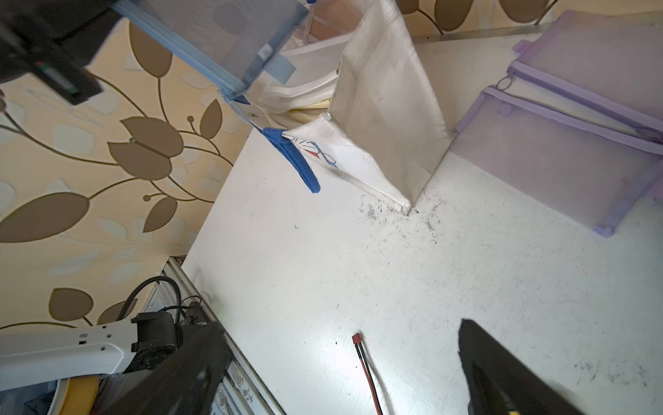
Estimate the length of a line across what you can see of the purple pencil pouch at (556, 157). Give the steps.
Actual size ≈ 11.6 cm
Edges: (534, 198), (578, 118)
Size in pixels = sqrt((578 - 534)^2 + (198 - 118)^2) = 91 px
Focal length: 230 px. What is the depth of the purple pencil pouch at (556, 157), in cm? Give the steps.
Depth = focal length * actual size / size in pixels = 230 * 11.6 / 91 = 29.3 cm
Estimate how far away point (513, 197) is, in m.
0.320
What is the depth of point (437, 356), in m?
0.309
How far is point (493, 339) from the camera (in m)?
0.083
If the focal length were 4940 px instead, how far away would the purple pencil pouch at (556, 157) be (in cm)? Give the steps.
Depth = focal length * actual size / size in pixels = 4940 * 11.6 / 91 = 629.7 cm
